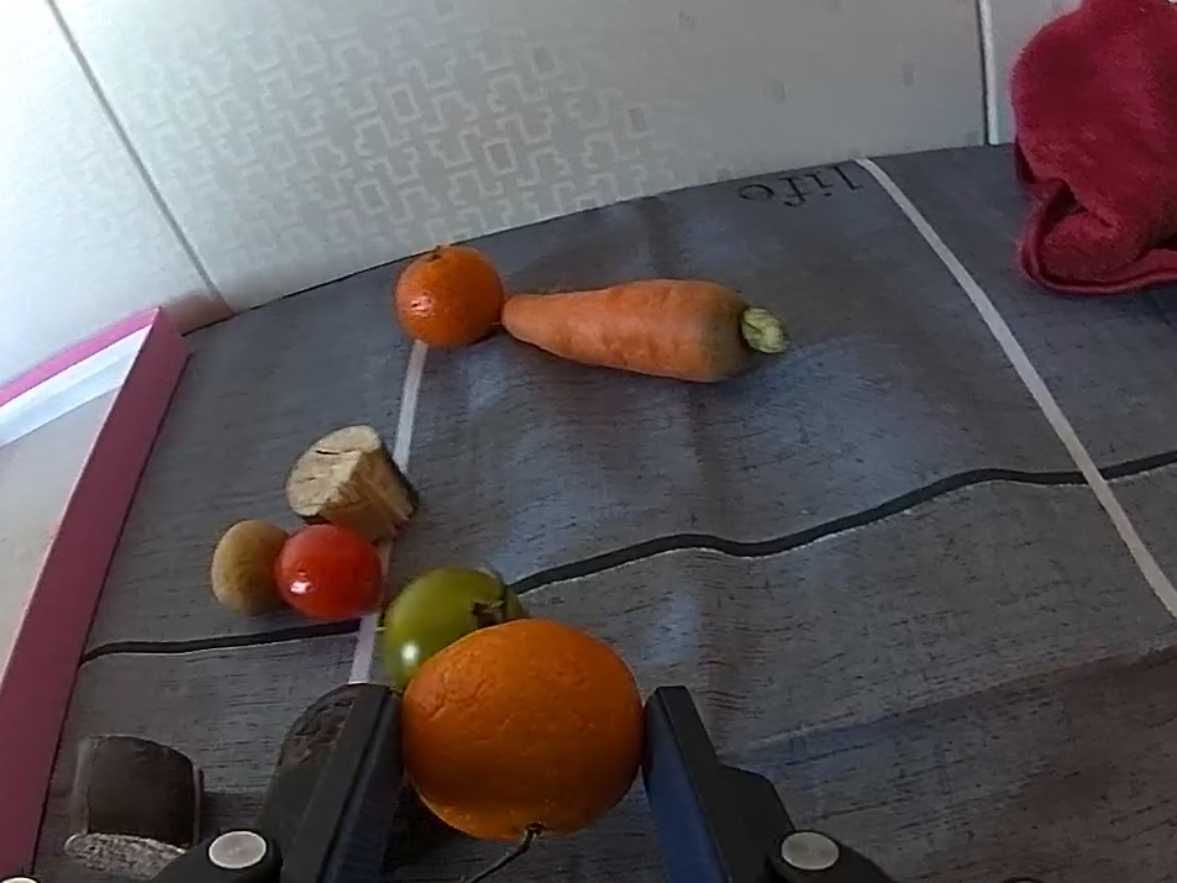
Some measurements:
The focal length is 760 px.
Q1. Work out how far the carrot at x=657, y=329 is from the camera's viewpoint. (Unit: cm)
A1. Close to 21.0cm.

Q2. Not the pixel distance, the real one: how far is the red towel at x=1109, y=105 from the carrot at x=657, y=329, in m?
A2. ~0.195m

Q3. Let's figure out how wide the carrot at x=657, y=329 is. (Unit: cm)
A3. That'd be about 2.8cm.

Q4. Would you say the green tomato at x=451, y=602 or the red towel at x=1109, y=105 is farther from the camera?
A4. the red towel

